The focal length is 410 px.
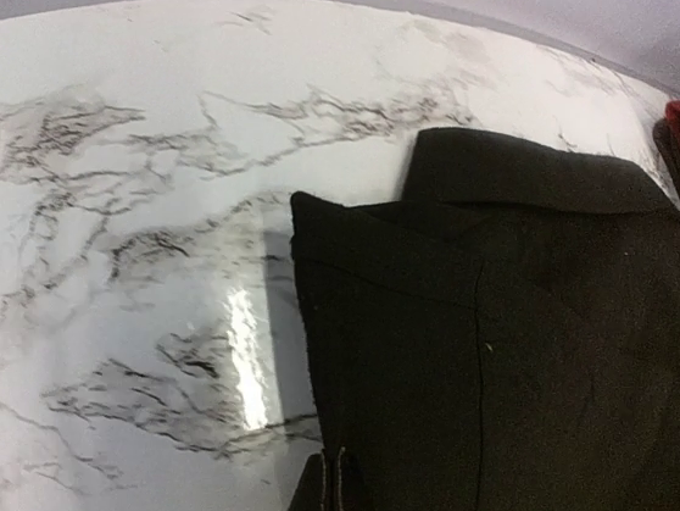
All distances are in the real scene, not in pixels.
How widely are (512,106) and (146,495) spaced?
0.747 ft

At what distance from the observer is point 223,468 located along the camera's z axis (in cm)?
10.9

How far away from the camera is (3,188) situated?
0.351 feet

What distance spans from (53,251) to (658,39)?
43.2 centimetres

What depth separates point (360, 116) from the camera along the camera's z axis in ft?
0.52

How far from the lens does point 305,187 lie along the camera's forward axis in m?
0.14

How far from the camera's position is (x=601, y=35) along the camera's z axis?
0.25m

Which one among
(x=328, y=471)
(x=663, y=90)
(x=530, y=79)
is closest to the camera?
(x=328, y=471)

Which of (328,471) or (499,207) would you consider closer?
(328,471)

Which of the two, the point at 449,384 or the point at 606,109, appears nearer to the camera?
the point at 449,384

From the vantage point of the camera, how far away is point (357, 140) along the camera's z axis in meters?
0.15

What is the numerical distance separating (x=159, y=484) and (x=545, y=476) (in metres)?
0.14

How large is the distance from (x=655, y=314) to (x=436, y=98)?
0.517 ft

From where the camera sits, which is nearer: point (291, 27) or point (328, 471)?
point (328, 471)

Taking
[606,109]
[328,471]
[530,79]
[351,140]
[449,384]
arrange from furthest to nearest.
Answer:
[606,109]
[530,79]
[351,140]
[449,384]
[328,471]

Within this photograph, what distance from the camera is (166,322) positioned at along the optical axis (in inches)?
4.55

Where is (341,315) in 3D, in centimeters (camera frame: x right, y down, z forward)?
(0.1, 1.9, 13.1)

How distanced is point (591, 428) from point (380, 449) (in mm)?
98

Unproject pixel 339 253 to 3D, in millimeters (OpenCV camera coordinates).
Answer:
(0, -1, 135)

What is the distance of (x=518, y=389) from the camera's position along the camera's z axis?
13.8 centimetres

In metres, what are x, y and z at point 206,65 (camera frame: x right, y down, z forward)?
(-0.052, -0.074, 0.143)

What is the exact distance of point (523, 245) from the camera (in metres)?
0.16

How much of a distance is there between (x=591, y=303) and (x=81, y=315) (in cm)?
20.0
